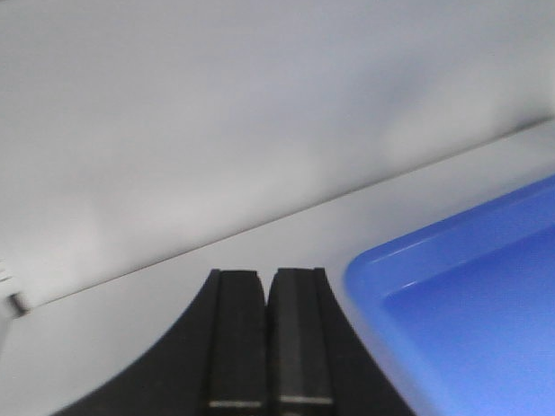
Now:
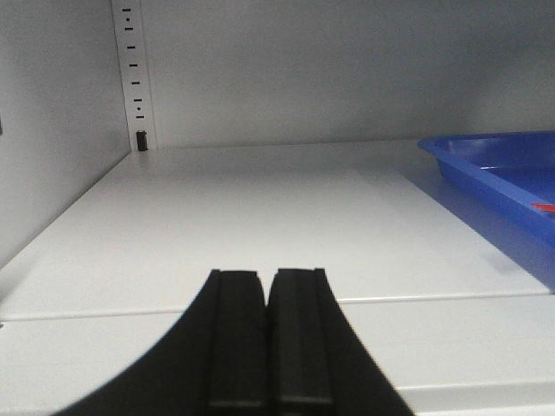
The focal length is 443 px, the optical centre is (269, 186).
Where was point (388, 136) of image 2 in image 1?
[298, 204]
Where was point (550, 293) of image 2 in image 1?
out of view
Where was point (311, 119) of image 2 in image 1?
[209, 215]
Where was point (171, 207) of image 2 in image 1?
out of view
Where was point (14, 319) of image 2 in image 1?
out of view
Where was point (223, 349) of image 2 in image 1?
on the gripper
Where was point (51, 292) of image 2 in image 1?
out of view
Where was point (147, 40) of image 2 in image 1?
out of view
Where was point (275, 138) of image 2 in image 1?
[174, 247]
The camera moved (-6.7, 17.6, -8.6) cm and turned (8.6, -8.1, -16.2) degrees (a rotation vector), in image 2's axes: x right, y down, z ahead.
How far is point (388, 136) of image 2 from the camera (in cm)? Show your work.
In image 1: (298, 204)
Lens distortion: small
Corrected for the turn = (298, 204) rotated by (-8.6, 8.1, 16.2) degrees = (346, 288)
Disparity in y = 288 - 136 = 152 px
Pixels from centre = 288 - 186 = 102 px
Depth = (focal length · move down - pixels from centre · move ahead) / disparity = (443 · 17.6 - 102 · (-8.6)) / 152 = (7796.8 - (-877.2)) / 152 = 8674 / 152 = 57.1 cm
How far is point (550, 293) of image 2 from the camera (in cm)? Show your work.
In image 1: out of view, so can't triangulate
Estimated depth ≈ 21.8 cm
